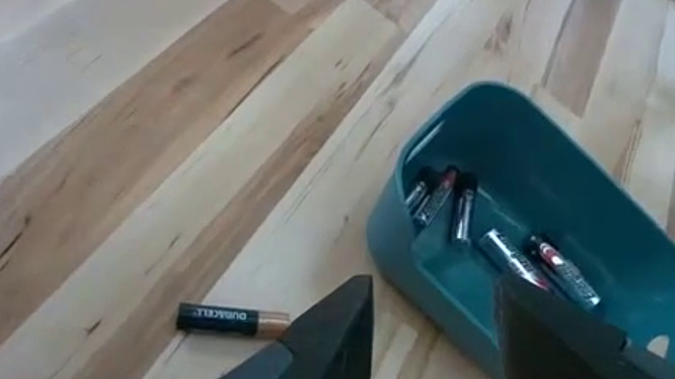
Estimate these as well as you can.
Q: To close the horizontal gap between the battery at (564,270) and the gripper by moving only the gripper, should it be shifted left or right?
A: right
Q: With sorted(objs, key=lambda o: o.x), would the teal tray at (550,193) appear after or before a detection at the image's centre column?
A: after
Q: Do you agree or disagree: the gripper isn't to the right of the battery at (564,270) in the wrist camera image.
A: agree
